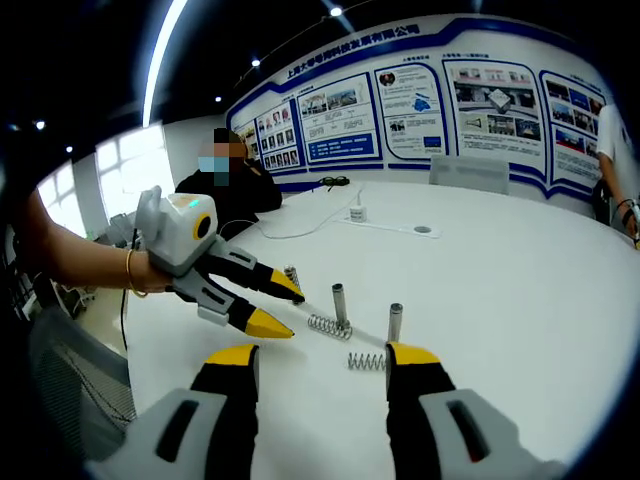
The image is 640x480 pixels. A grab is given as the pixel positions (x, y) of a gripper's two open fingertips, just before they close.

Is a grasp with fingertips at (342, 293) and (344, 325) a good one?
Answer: Yes

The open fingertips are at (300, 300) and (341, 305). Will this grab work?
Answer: No

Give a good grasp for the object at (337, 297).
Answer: [[321, 319], [356, 298]]

